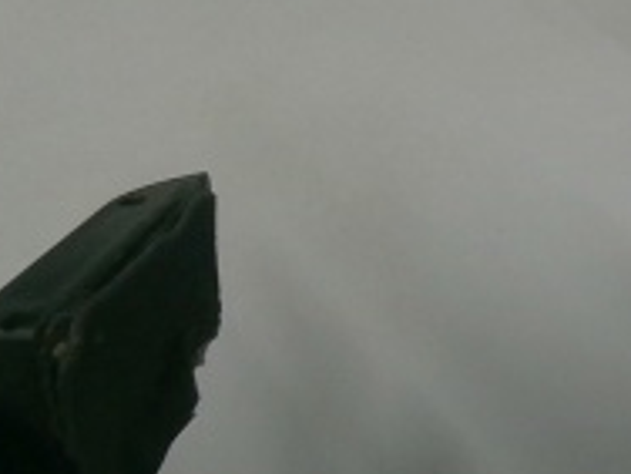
Q: Quick one: depth of the spot at (260, 216) (millimeters)?
A: I'd estimate 179 millimetres.
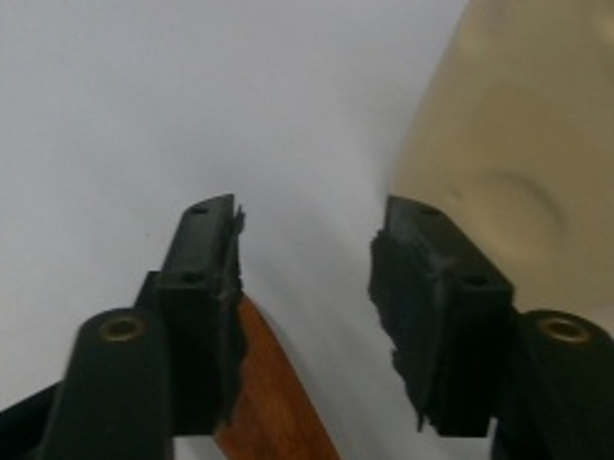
Q: Quick one: depth of the spot at (366, 105) (millimeters)?
A: I'd estimate 214 millimetres.
